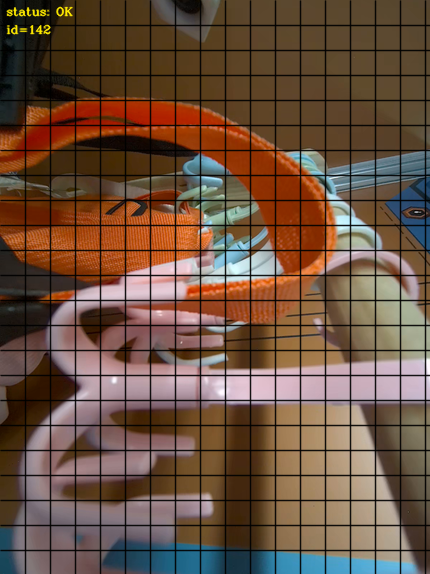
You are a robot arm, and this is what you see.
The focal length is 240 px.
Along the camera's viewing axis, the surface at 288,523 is 19.5 centimetres out.
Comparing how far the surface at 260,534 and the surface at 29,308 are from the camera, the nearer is the surface at 29,308.
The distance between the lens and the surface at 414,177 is 54.0 centimetres.
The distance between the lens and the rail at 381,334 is 7.3 centimetres.
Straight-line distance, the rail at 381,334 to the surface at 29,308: 9.4 centimetres.
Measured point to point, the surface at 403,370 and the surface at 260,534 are 23.0 centimetres apart.
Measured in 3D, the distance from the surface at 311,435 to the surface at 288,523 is 7.4 centimetres.
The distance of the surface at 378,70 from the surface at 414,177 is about 22.0 centimetres.
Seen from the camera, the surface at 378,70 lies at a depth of 45.7 centimetres.
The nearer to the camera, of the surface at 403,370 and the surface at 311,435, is the surface at 403,370.
